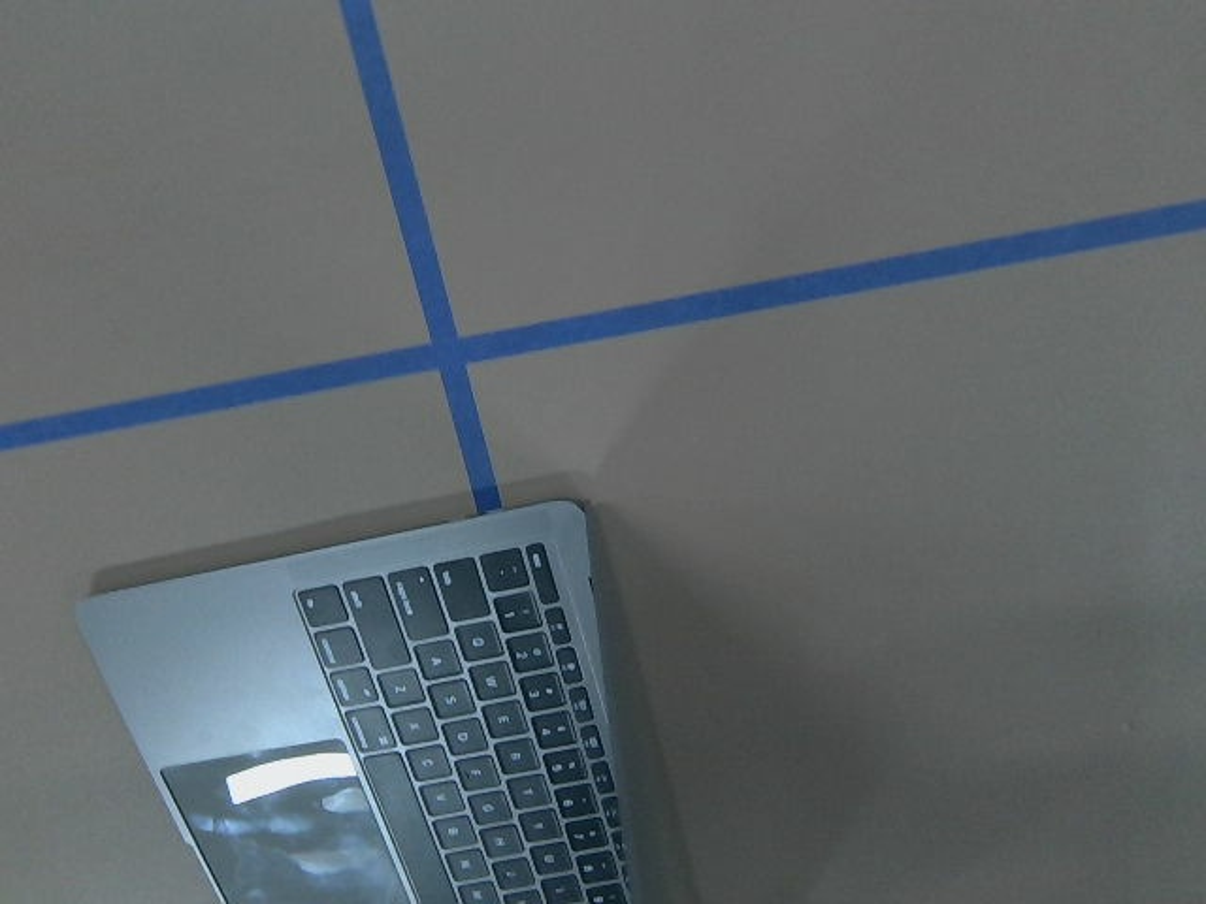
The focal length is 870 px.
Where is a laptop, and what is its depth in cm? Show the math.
Pixel: (370, 720)
Endpoints: (148, 764), (607, 700)
Size in pixels = sqrt((607 - 148)^2 + (764 - 700)^2) = 463 px
Actual size ≈ 19.9 cm
Distance = focal length * actual size / size in pixels = 870 * 19.9 / 463 = 37.4 cm
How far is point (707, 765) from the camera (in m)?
0.376
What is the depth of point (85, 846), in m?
0.396
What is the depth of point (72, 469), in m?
0.335
